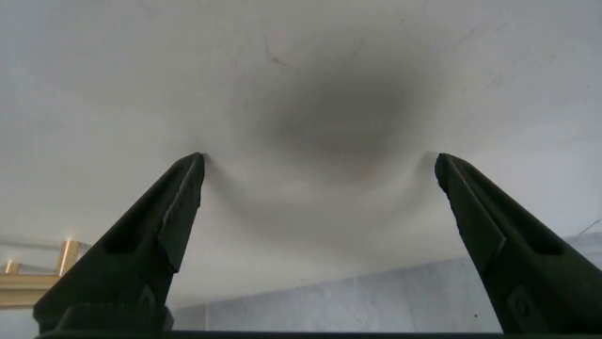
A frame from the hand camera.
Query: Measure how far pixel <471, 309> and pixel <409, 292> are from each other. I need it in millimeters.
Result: About 111 millimeters.
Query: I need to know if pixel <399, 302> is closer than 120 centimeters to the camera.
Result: Yep.
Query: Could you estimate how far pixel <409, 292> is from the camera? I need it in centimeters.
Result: About 62.2 centimeters.
